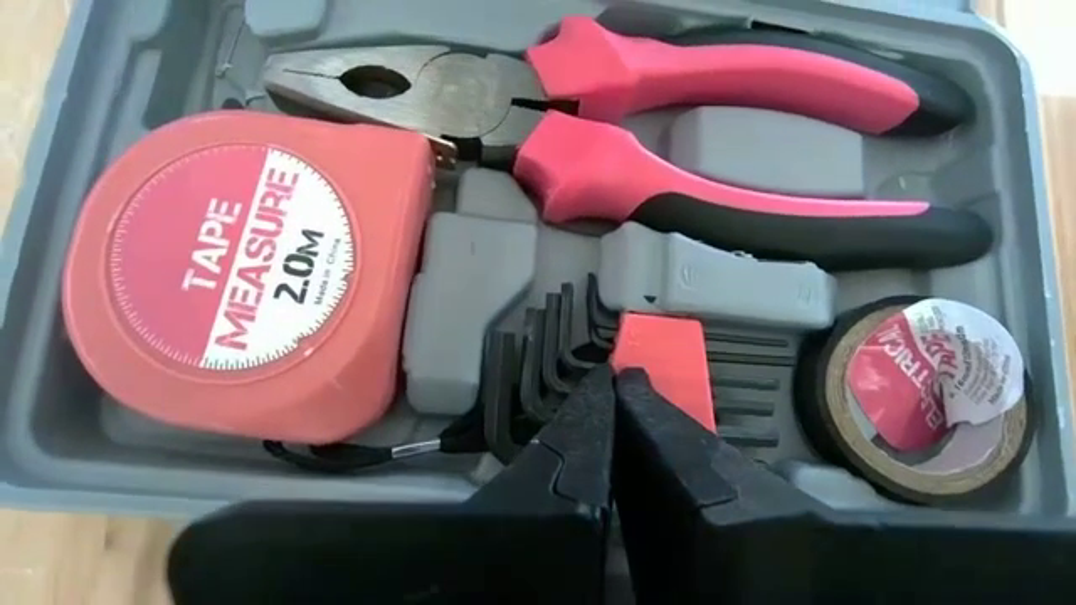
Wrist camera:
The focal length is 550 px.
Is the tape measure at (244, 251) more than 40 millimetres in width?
yes
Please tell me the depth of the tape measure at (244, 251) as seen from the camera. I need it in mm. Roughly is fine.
Maybe 102 millimetres.
